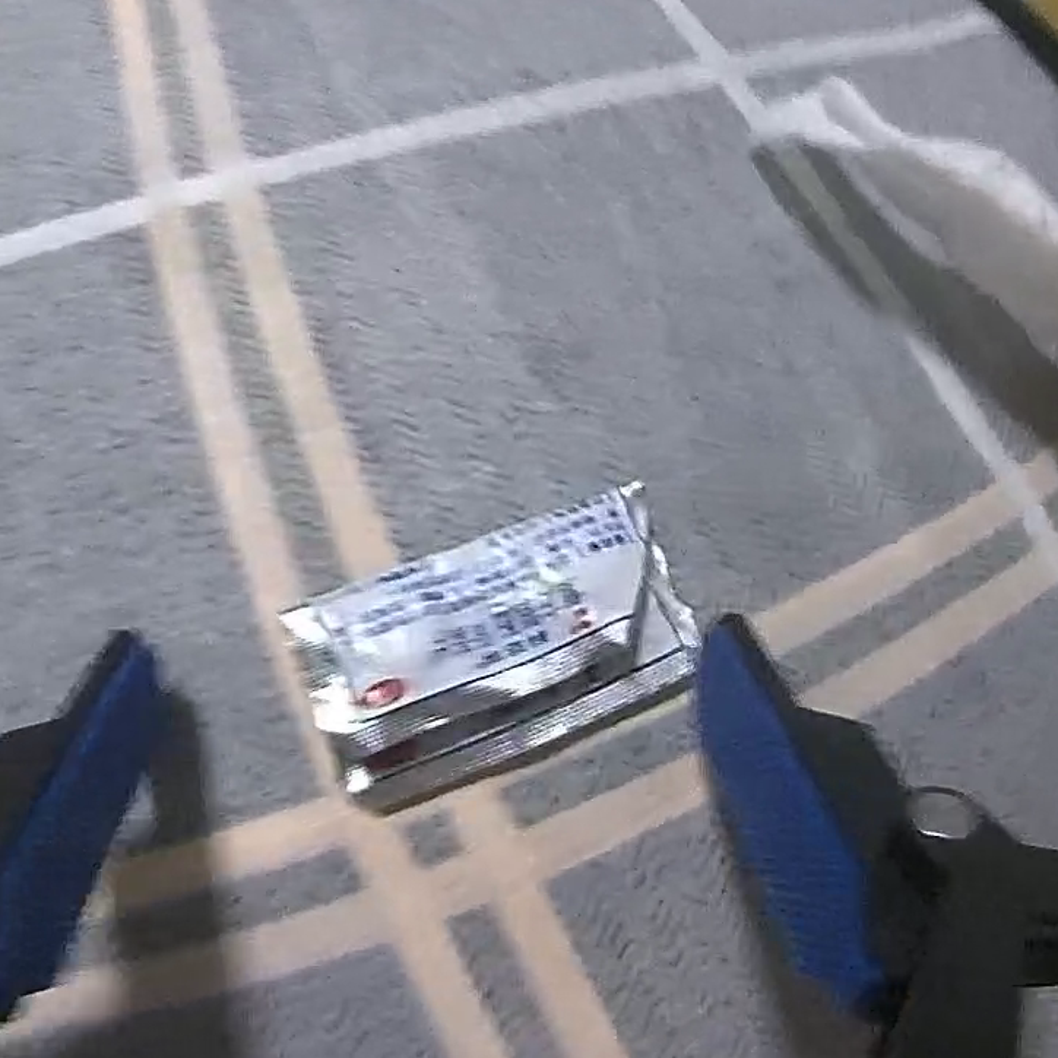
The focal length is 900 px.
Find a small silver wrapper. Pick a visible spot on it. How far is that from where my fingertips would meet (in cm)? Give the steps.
Where the fingertips would meet: pixel (430, 645), depth ≈ 13.1 cm
Small silver wrapper: pixel (449, 668), depth ≈ 12.0 cm
Forward = object depth − fingertip depth = 12.0 − 13.1 = -1.1 cm
Right of the fingertips ≈ 0.3 cm
Down from the fingertips ≈ 0.0 cm
Distance = √(forward² + right² + down²) = √((-1.1)² + 0.3² + 0.0²) = 1.1 cm
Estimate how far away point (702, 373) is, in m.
0.156
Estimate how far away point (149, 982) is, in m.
0.103
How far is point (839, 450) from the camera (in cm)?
14.9
